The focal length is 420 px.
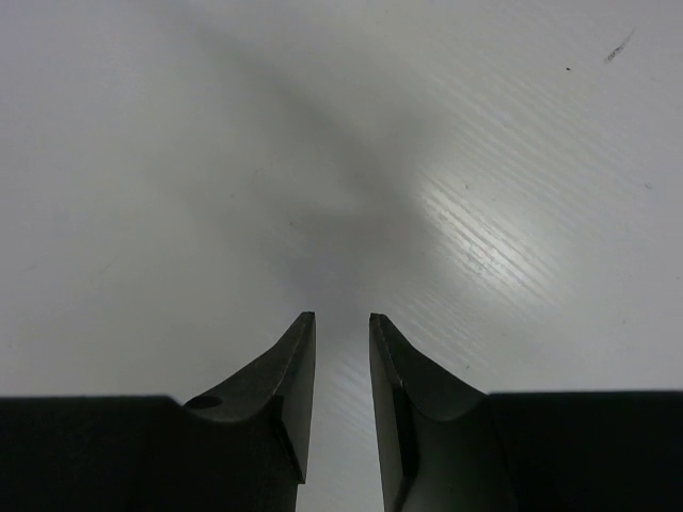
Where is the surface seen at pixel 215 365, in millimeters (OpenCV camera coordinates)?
(-67, 52, 210)

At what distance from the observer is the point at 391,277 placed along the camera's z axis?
19.3 centimetres

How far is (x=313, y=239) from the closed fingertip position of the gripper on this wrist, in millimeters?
56

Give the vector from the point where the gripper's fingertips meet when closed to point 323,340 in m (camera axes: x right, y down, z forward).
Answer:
(-0.009, 0.017, 0.054)

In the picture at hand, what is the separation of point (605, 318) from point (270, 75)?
0.604 feet

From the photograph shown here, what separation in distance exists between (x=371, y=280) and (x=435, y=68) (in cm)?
9.5

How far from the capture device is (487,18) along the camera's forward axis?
0.168 meters

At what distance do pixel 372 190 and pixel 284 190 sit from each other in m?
0.040

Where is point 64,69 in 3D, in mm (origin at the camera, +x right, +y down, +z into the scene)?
(-128, -86, 186)

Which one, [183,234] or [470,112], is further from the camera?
[183,234]

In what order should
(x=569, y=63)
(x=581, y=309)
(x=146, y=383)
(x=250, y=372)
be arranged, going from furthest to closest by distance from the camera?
1. (x=146, y=383)
2. (x=581, y=309)
3. (x=569, y=63)
4. (x=250, y=372)

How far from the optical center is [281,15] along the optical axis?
17.4 cm

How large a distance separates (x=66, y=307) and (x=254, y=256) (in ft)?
0.339

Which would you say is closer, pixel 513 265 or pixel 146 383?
pixel 513 265

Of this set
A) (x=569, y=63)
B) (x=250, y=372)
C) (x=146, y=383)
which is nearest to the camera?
(x=250, y=372)

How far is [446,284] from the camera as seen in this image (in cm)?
19.2

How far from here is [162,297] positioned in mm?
205

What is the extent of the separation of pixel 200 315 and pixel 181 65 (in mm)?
114

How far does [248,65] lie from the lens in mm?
179

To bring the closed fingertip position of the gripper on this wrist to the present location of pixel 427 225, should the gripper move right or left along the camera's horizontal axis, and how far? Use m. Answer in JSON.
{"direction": "right", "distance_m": 0.037}

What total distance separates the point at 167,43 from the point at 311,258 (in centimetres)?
11.3

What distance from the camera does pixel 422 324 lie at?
0.646 ft

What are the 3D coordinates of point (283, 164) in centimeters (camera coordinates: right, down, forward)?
(-2.9, -4.3, 18.7)

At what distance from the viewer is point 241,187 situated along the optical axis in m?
0.191

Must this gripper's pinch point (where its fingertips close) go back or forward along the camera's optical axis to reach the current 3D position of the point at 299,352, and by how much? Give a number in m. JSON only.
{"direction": "back", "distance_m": 0.046}

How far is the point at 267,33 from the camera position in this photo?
0.176 metres

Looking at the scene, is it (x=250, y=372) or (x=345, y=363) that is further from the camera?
(x=345, y=363)
